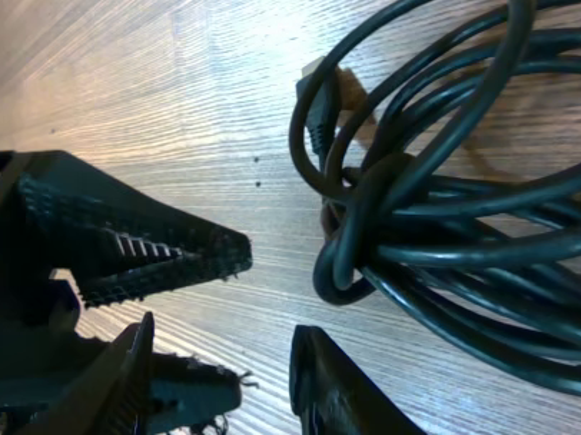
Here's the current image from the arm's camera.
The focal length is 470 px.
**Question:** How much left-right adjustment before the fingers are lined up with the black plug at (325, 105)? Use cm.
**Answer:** Roughly 4.3 centimeters right for the black plug at (325, 105).

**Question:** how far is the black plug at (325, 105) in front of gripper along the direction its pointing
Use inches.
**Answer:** 5.1 inches along the approach axis.

